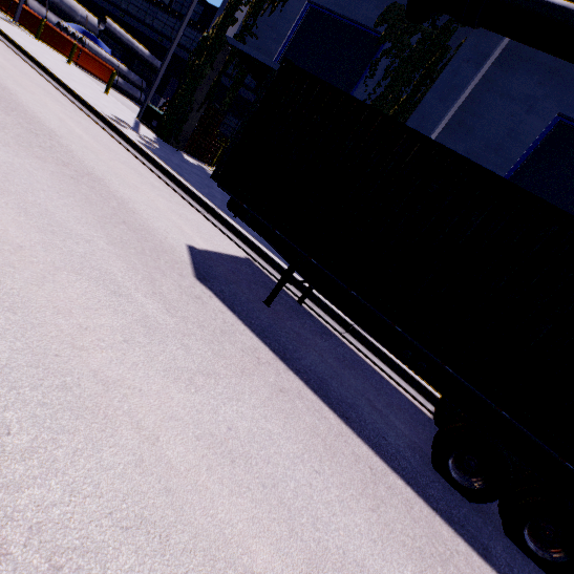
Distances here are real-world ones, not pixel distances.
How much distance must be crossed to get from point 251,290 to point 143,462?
14.4 feet

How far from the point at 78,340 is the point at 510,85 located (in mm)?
13565

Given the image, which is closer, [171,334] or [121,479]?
[121,479]

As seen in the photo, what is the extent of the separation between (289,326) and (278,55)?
13186 mm

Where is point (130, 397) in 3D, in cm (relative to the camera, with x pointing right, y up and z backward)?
(-121, -85, -250)

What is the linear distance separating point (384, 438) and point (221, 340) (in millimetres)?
2592

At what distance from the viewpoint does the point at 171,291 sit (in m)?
4.36

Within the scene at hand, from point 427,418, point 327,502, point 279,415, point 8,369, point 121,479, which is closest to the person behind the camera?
point 121,479

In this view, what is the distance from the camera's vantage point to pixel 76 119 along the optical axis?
9.66m

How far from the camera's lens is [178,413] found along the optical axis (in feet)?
8.71

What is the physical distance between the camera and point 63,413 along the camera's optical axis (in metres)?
2.06

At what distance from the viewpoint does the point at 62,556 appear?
58.1 inches

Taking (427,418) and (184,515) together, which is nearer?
(184,515)

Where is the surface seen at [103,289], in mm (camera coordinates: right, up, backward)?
(-1944, -32, -3471)

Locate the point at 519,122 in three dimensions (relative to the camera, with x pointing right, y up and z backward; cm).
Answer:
(706, 497, -1074)

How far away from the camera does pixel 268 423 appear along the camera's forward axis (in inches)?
128

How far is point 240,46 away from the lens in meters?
14.4

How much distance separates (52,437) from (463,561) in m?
3.91

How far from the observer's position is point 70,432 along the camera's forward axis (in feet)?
6.52

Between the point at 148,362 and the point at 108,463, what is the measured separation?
1.06m

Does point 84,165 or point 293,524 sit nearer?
point 293,524

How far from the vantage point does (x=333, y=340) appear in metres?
6.83

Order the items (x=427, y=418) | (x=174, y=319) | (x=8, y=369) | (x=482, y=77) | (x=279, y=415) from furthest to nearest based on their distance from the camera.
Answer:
1. (x=482, y=77)
2. (x=427, y=418)
3. (x=174, y=319)
4. (x=279, y=415)
5. (x=8, y=369)
